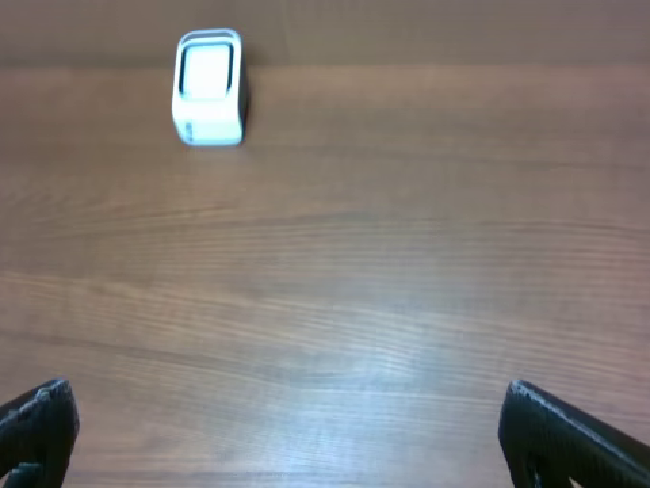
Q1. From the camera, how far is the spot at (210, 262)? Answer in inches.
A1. 20 in

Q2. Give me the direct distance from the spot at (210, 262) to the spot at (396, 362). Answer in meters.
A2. 0.24 m

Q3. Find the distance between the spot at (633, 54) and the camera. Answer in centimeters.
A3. 61 cm

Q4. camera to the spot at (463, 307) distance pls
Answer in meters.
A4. 0.47 m

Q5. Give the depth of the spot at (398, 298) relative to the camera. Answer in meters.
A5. 0.48 m

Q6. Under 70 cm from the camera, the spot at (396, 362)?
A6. yes

